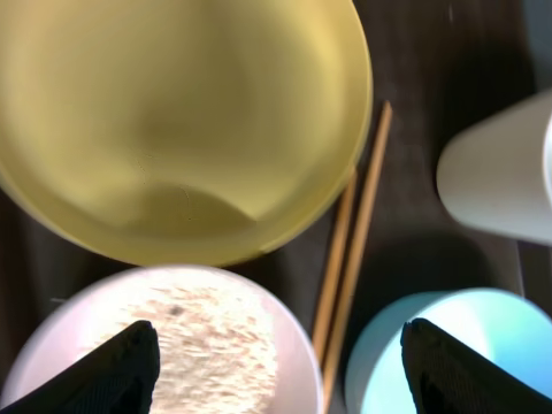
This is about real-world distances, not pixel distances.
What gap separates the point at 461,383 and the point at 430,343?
1.3 centimetres

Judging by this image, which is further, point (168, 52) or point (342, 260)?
point (342, 260)

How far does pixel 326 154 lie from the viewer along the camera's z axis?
0.194m

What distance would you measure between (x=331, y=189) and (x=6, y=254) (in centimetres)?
15.5

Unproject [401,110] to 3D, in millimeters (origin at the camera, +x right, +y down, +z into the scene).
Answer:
(72, -55, 213)

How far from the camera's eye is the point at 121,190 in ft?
0.592

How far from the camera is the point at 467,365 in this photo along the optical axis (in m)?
0.068

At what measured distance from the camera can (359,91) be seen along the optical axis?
7.30 inches

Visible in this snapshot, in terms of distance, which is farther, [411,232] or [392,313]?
[411,232]

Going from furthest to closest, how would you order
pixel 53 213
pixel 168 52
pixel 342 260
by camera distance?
1. pixel 342 260
2. pixel 168 52
3. pixel 53 213

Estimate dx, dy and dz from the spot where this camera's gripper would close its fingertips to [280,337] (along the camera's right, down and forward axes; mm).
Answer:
(2, 31, 90)

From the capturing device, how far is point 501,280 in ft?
0.740

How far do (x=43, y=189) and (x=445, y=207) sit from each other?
0.211 m

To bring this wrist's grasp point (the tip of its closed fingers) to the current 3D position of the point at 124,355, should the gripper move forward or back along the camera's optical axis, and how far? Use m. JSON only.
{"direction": "back", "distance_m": 0.019}

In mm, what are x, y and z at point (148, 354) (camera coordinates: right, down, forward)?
(-31, 36, 89)

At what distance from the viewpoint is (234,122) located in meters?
0.193

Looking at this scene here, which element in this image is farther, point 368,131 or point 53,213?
point 368,131

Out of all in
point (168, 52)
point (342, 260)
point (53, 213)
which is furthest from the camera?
point (342, 260)

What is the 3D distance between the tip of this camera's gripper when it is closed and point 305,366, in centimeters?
9.0

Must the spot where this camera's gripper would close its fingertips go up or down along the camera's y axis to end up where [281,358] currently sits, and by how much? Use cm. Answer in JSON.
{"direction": "down", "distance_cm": 4.3}

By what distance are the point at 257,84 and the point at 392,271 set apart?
0.418 feet

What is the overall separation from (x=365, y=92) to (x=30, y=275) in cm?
18.1

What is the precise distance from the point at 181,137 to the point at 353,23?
0.339 feet

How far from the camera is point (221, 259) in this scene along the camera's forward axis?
0.184 m

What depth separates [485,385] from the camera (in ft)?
0.200

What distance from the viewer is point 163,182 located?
0.607 feet

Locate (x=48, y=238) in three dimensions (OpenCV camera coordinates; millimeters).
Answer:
(-107, 15, 175)
